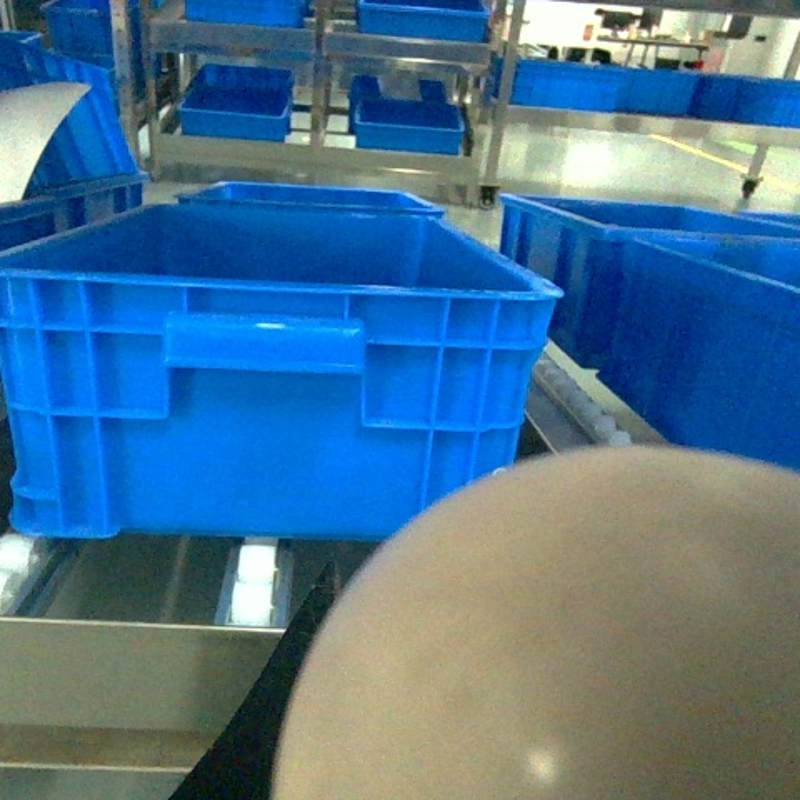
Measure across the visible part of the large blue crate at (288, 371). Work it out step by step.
Actual size ~ 28.8 cm
Endpoints: (1, 369), (528, 373)
Size in the image = sqrt((528 - 1)**2 + (373 - 369)**2) = 527 px
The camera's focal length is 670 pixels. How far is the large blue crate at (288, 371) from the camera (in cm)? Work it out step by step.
Distance from the camera = focal length * actual size / size in the image = 670 * 28.8 / 527 = 36.6 cm
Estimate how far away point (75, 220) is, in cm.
77.8
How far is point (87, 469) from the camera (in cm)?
38.8
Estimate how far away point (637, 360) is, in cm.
70.7
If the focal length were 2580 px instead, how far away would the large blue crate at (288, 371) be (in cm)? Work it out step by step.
Distance from the camera = focal length * actual size / size in the image = 2580 * 28.8 / 527 = 141.0 cm
